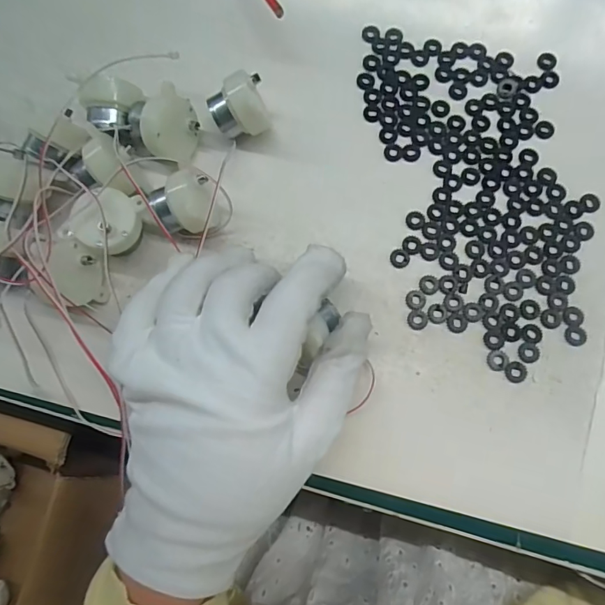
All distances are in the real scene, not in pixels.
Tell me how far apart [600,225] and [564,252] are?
0.089 ft

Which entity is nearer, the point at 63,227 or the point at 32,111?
the point at 63,227

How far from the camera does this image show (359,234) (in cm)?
25.7

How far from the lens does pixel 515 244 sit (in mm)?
250

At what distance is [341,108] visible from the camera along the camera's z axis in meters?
0.271

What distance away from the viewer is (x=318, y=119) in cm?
27.0

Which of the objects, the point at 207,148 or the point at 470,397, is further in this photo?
the point at 207,148

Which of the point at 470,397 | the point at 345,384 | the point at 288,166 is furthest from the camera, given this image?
the point at 288,166

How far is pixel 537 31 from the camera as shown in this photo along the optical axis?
0.909 ft

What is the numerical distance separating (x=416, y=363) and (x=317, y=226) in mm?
92

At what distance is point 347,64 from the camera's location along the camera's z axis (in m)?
0.277

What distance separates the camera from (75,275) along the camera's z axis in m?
0.231

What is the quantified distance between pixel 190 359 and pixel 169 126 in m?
0.128

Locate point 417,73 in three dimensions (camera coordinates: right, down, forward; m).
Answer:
(0.068, -0.135, 0.275)

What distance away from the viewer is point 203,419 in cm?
18.9

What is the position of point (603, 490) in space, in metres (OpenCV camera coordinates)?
(0.148, 0.093, 0.222)

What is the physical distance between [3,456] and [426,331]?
421mm

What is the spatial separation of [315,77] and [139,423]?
0.710 ft

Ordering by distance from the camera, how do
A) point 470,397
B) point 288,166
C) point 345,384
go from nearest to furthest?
point 345,384
point 470,397
point 288,166

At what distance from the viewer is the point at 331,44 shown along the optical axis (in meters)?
0.281

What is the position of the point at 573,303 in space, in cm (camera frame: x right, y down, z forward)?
(14.4, 0.0, 24.1)

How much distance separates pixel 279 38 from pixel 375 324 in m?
0.185
